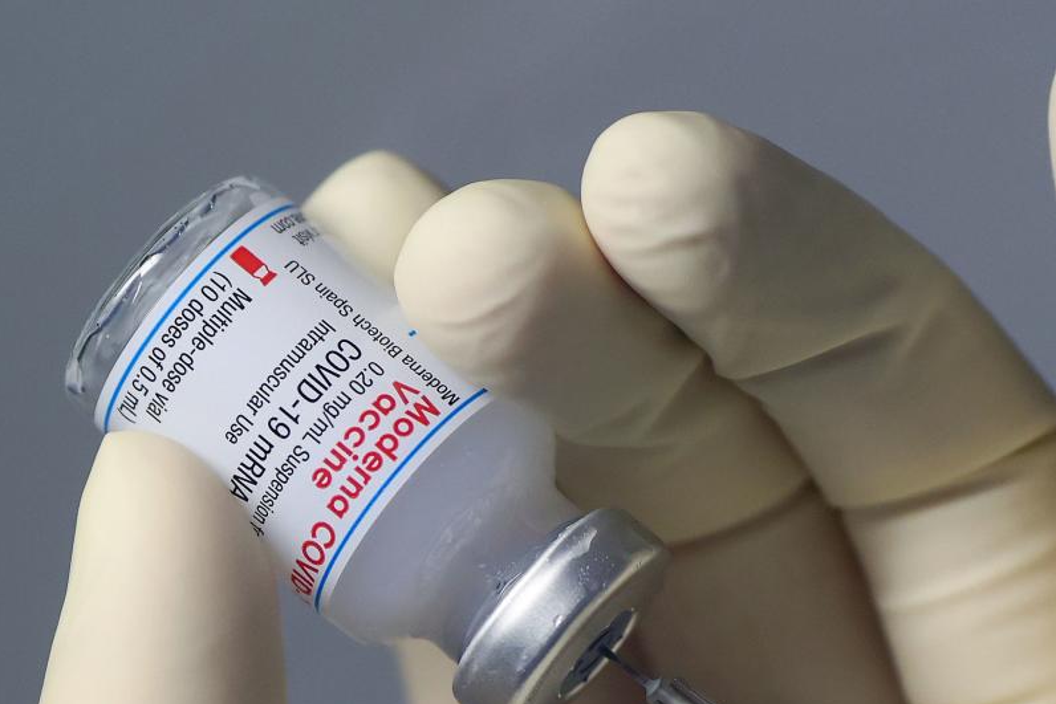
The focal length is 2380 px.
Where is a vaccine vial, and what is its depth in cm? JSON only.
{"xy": [364, 454], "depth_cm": 17.3}
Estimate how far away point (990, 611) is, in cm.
20.2
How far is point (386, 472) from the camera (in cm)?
17.3
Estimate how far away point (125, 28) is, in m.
0.256
